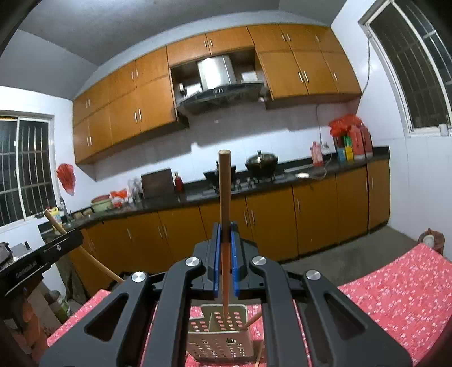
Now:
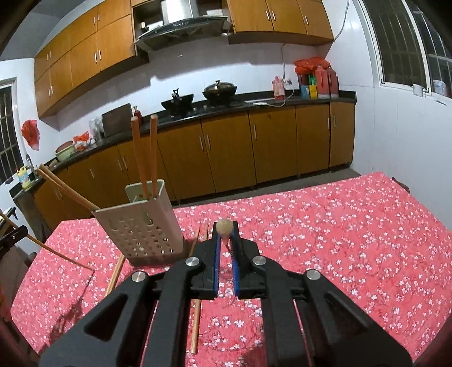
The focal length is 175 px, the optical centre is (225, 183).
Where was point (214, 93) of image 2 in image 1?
[257, 166]
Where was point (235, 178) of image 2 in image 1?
[277, 251]
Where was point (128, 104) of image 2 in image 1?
[169, 170]
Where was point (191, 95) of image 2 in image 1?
[234, 167]
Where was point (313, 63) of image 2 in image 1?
[346, 123]
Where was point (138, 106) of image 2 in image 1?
[179, 172]
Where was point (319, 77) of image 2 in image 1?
[354, 138]
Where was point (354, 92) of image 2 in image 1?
[387, 147]
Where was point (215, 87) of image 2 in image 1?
[258, 160]
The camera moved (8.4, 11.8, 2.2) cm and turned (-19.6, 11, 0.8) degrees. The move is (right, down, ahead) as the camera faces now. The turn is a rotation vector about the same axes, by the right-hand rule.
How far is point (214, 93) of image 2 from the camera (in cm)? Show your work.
In image 1: (257, 166)
Lens distortion: too large to triangulate
Depth by eye ≈ 137.2 cm
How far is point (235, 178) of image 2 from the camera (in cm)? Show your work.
In image 1: (277, 251)
Lens distortion: too large to triangulate
Depth by eye ≈ 153.6 cm
